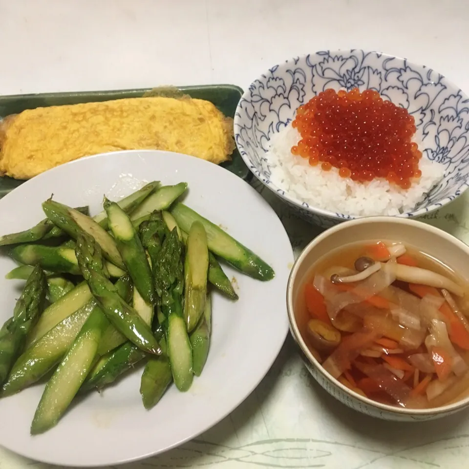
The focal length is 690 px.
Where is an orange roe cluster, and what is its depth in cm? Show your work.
Pixel: (358, 136)
Edge pixels: (297, 115), (420, 158)
Size in pixels = √((420 − 297)² + (158 − 115)²) = 130 px
Real size ≈ 7.5 cm
Depth = focal length × real size ÷ size in pixels = 690 × 7.5 ÷ 130 = 39.8 cm
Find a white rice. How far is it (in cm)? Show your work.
Pixel: (339, 186)
Edge pixels: (269, 165), (421, 199)
Size in pixels = √((421 − 269)² + (199 − 165)²) = 156 px
Real size ≈ 8.9 cm
Depth = focal length × real size ÷ size in pixels = 690 × 8.9 ÷ 156 = 39.4 cm
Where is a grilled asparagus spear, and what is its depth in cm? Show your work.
Pixel: (173, 309)
Edge pixels: (167, 235), (182, 390)
Size in pixels = √((182 − 167)² + (390 − 235)²) = 156 px
Real size ≈ 8.0 cm
Depth = focal length × real size ÷ size in pixels = 690 × 8.0 ÷ 156 = 35.4 cm
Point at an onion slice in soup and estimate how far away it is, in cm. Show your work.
Pixel: (353, 293)
Edge pixels: (324, 298), (394, 278)
Size in pixels = √((394 − 324)² + (298 − 278)²) = 73 px
Real size ≈ 3.5 cm
Depth = focal length × real size ÷ size in pixels = 690 × 3.5 ÷ 73 = 33.1 cm
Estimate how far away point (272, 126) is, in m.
0.437
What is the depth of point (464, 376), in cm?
31.1
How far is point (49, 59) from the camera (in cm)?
52.4
